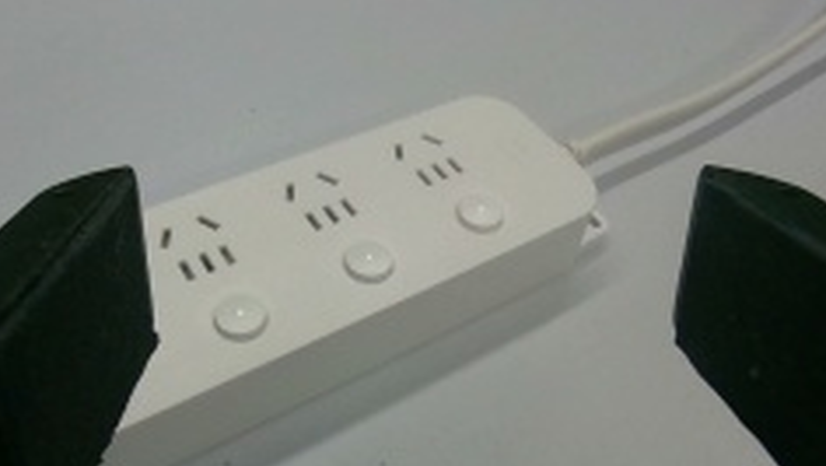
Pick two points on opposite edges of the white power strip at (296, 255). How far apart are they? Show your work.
Actual size ≈ 7.2 cm
Edge pixels: (255, 172), (355, 372)
Size in the image = √((355 − 255)² + (372 − 172)²) = 224 px
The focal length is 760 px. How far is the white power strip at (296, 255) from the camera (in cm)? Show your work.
Distance from the camera = focal length × actual size / size in the image = 760 × 7.2 / 224 = 24.4 cm
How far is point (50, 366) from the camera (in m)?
0.08
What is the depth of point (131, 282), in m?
0.10
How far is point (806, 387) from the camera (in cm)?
8.5
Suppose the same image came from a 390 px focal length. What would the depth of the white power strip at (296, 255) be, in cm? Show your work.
Distance from the camera = focal length × actual size / size in the image = 390 × 7.2 / 224 = 12.5 cm
